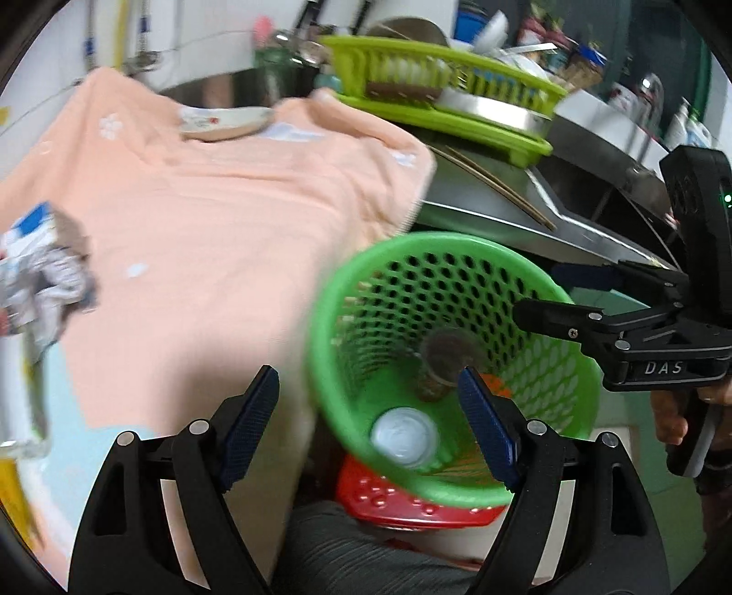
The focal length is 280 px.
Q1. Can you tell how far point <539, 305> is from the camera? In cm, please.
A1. 13.3 centimetres

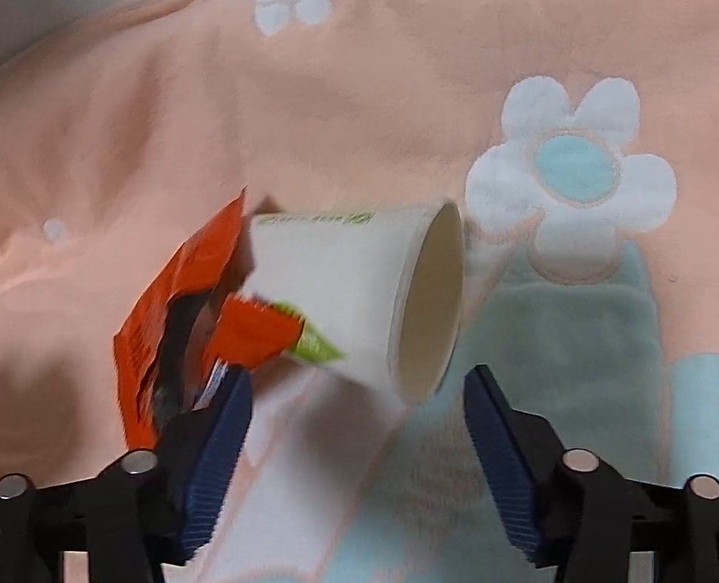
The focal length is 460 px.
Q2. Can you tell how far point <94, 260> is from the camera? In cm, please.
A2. 25.0 centimetres

